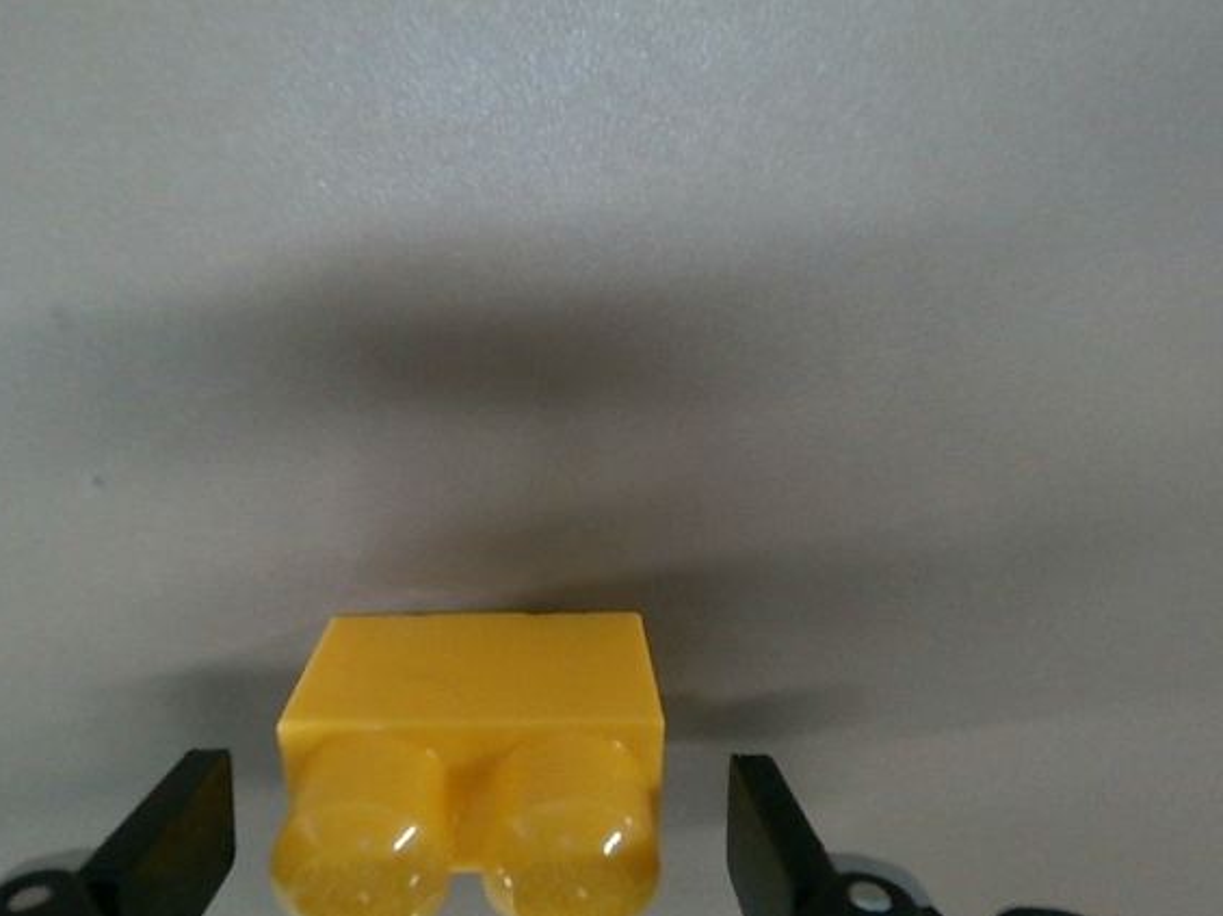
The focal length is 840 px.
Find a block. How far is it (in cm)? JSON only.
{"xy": [490, 743], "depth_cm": 13.5}
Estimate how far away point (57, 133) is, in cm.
13.9
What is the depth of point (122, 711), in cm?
17.1
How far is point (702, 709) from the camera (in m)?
0.173
